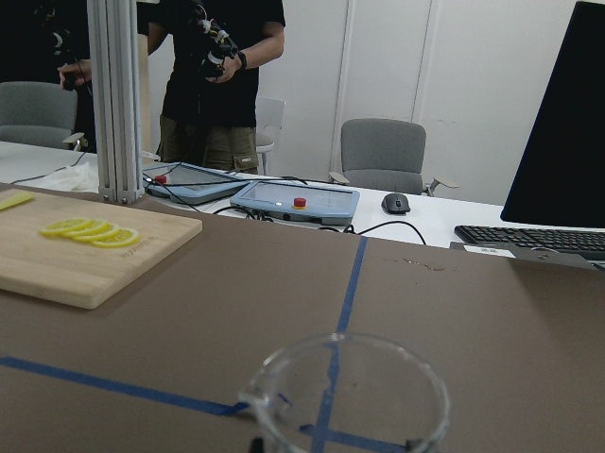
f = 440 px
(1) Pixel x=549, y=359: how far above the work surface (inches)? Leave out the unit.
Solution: 0.0
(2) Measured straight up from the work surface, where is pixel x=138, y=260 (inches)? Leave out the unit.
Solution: 0.7
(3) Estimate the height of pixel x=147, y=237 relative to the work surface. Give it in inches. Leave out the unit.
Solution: 0.8
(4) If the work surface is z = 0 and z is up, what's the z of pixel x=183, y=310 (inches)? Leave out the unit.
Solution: 0.0
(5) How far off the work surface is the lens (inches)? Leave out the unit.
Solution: 9.3
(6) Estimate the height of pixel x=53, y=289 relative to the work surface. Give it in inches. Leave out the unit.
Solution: 0.6
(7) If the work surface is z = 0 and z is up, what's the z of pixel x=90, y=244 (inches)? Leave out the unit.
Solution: 0.8
